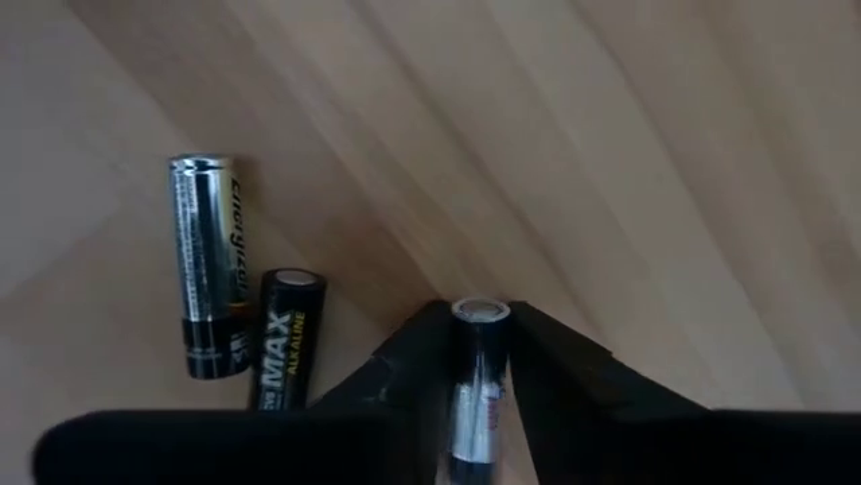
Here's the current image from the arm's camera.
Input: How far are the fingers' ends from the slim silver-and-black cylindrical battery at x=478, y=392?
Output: ~1.8 cm
